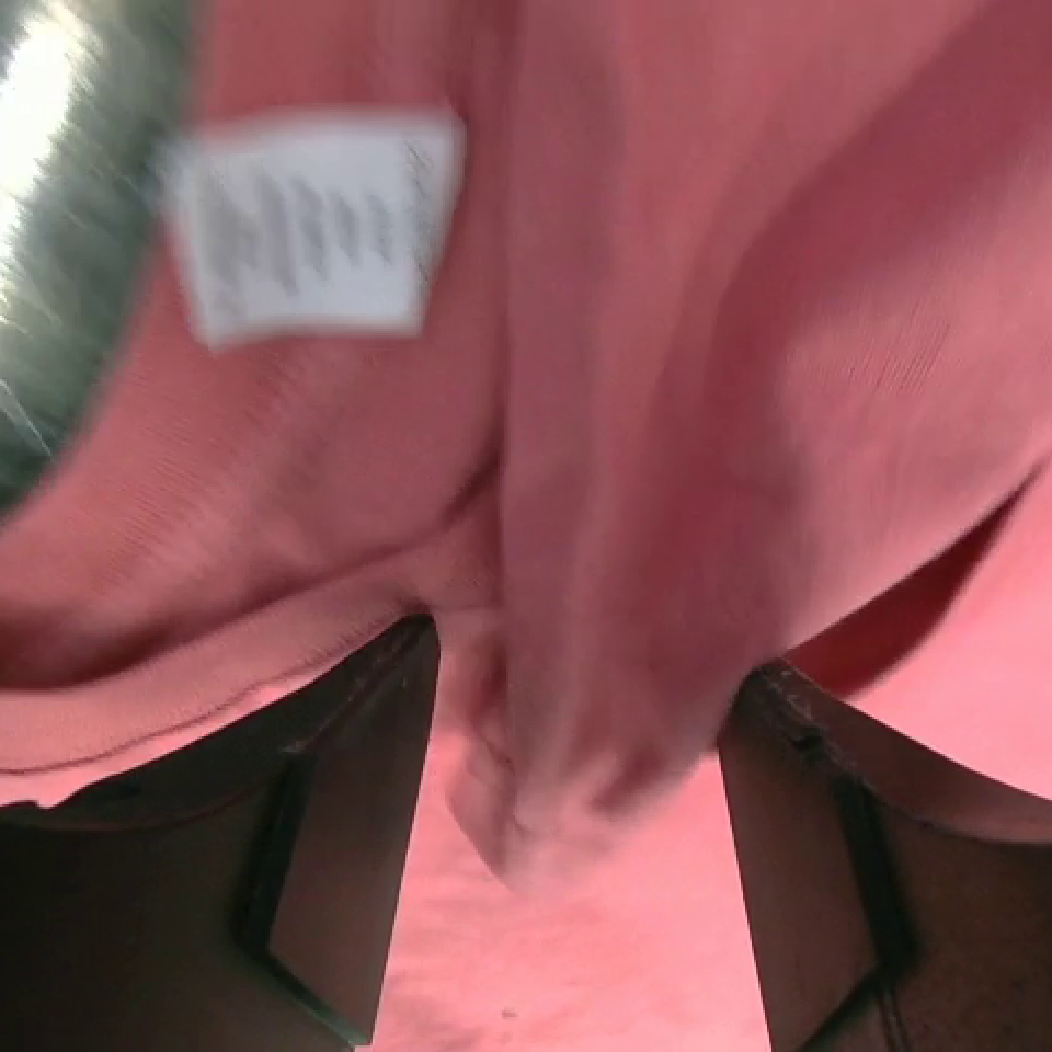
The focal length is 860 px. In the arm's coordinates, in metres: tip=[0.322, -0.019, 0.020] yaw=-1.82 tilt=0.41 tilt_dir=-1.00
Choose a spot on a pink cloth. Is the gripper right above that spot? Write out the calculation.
Pink cloth: at (812, 279)
Spot straight below the gripper: (568, 644)
Gap right in the image: about 0.035 m
Gap up in the image: about 0.062 m
Image right, in the arm's axes = (cos(yaw), sin(yaw)) = (cos(-1.82), sin(-1.82)) = (-0.247, -0.969)
Image up, in the arm's axes = (-sin(yaw), cos(yaw)) = (0.969, -0.247)
Move = gap right * image right + gap up * image up = 0.035 * (-0.247, -0.969) + 0.062 * (0.969, -0.247) = (0.051, -0.049) m
Target = tip + move = (0.322, -0.019) + (0.051, -0.049) = (0.373, -0.068) m
Length of the move = sqrt(0.051^2 + (-0.049)^2) = 0.071 m
Lined up (within 0.02 m)? 0.071 >= 0.02, so no
